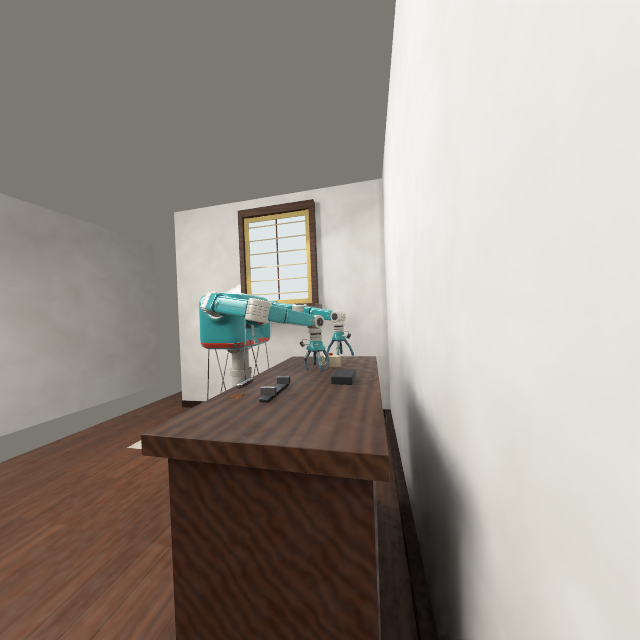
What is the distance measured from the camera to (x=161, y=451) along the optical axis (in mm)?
522

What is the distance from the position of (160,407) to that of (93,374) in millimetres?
1153

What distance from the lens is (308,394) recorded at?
30.15 inches

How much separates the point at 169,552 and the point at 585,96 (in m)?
1.885

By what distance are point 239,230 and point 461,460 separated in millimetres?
2998

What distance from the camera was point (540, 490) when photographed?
251 mm

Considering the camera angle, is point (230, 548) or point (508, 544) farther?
point (230, 548)

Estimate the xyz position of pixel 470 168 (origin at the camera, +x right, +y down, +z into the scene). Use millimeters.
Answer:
(252, -254, 389)

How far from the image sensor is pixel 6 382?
8.255 feet

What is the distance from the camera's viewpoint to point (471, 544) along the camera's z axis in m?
0.445

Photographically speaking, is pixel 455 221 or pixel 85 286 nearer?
pixel 455 221

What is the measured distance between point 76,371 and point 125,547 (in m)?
3.033

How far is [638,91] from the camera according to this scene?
0.148m

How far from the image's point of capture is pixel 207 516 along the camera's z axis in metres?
0.533

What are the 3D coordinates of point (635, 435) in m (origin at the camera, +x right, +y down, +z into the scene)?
(0.214, 0.078, 0.157)

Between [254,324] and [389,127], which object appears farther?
[389,127]

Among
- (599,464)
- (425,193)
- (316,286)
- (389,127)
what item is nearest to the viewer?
(599,464)

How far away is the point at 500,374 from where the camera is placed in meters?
0.321

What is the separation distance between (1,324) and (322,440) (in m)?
3.993

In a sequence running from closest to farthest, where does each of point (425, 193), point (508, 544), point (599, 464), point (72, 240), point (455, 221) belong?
point (599, 464) → point (508, 544) → point (455, 221) → point (425, 193) → point (72, 240)

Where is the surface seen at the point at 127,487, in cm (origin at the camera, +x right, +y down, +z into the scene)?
(-133.6, 116.3, 160.9)

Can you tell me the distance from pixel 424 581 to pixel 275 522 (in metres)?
0.858

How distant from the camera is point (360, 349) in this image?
2607 millimetres
